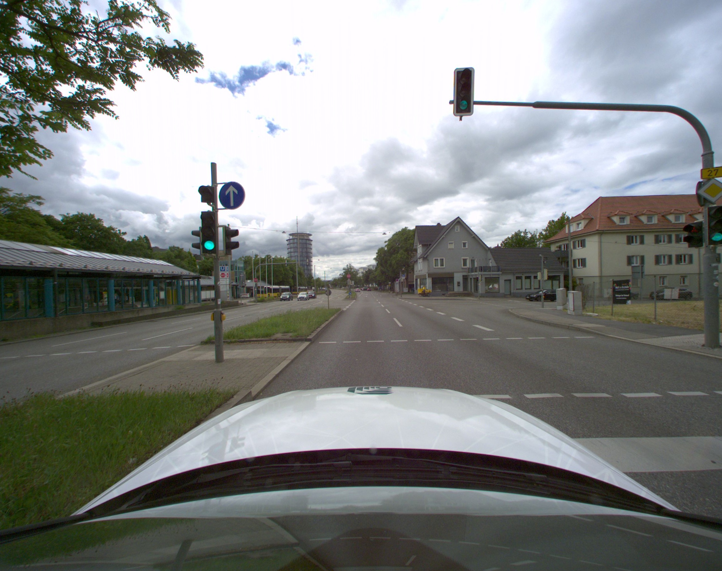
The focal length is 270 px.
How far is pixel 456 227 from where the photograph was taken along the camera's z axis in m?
41.8

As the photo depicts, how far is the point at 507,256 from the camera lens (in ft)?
130

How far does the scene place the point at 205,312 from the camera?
2452 cm

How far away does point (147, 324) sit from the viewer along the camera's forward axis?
15957mm

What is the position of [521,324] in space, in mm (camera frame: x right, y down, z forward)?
(6341, 1640, 11053)

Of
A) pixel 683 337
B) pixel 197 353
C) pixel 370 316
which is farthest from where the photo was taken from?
pixel 370 316

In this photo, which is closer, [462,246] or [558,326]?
[558,326]

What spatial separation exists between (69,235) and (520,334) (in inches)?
2620

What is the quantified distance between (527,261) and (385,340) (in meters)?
38.8

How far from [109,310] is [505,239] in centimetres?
5549

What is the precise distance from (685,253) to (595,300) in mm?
41219

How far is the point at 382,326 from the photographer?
1089 centimetres

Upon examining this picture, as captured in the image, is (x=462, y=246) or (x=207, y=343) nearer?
(x=207, y=343)

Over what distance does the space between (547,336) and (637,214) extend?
47.1 meters

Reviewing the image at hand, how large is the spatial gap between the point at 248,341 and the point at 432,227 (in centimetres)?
4300

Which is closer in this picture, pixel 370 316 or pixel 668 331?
pixel 668 331

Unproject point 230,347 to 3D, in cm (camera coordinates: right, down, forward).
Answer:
(-362, 168, 722)

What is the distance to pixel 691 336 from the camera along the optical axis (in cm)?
726

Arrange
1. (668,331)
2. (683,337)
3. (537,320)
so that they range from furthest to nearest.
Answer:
(537,320)
(668,331)
(683,337)

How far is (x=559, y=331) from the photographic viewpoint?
9.22 m

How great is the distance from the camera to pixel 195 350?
276 inches

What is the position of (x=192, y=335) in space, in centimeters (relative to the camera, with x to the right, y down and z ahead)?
(-656, 191, 1020)

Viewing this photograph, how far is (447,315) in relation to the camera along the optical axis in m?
15.0
